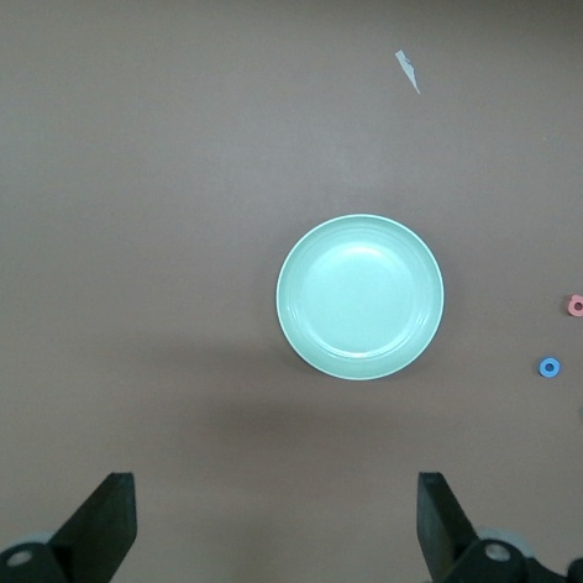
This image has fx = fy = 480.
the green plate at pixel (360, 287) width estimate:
7.7 in.
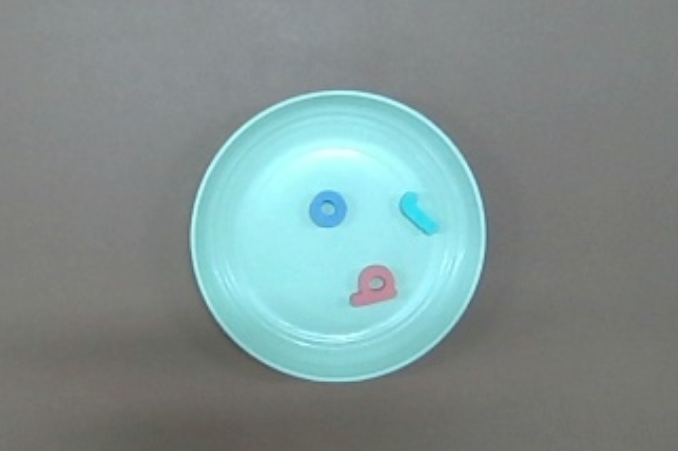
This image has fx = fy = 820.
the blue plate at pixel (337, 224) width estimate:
7.7 in.
